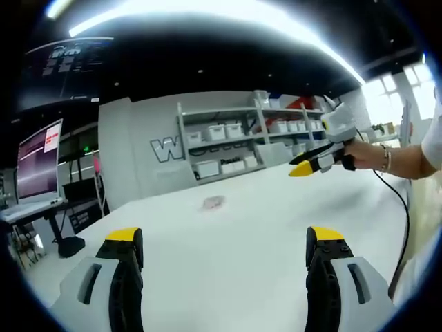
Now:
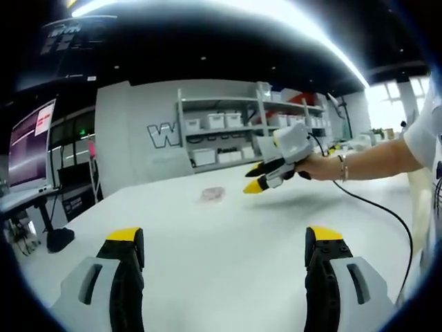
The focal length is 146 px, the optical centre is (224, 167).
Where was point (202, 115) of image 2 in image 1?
[203, 128]
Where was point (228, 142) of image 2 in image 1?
[230, 152]
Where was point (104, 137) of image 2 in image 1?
[108, 153]
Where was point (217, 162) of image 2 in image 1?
[220, 173]
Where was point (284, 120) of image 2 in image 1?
[284, 126]
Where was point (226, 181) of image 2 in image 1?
[229, 190]
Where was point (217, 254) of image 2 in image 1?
[214, 252]
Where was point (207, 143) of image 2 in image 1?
[210, 155]
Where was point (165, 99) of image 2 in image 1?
[166, 114]
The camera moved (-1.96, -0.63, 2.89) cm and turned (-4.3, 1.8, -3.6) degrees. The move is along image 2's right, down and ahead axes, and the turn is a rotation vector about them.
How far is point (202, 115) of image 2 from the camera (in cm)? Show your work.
Match in image 1: (203, 128)
Lens distortion: small
Corrected for the turn = (203, 128) rotated by (4.3, -1.8, 3.6) degrees = (201, 114)
Shift in x = 201 − 202 = -1 px, too small to triangulate
Depth ≈ 296.2 cm
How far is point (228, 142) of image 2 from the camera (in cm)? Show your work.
Match in image 1: (230, 152)
Lens distortion: small
Corrected for the turn = (230, 152) rotated by (4.3, -1.8, 3.6) degrees = (227, 141)
Shift in x = 227 − 228 = -1 px, too small to triangulate
Depth ≈ 329.4 cm
